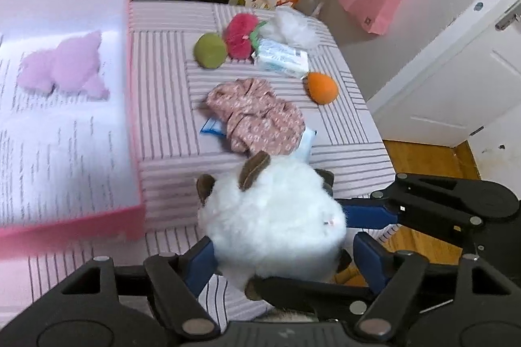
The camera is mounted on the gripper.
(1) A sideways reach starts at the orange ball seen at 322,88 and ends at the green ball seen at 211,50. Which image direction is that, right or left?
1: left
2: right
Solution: 1
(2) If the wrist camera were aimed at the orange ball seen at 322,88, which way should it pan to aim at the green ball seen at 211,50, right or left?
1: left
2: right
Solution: 1
